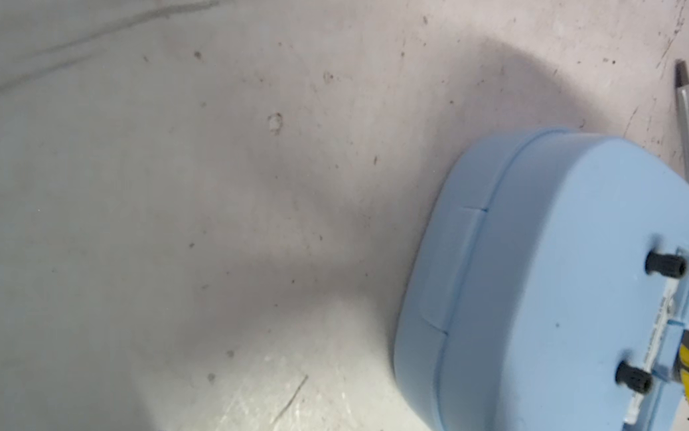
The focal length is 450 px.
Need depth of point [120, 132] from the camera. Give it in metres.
0.093 metres
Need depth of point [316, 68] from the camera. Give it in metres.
0.110 metres
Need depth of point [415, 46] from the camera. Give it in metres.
0.122 metres
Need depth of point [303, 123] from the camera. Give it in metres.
0.110 metres
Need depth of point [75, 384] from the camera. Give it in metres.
0.095 metres
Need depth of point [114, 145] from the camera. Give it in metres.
0.093 metres
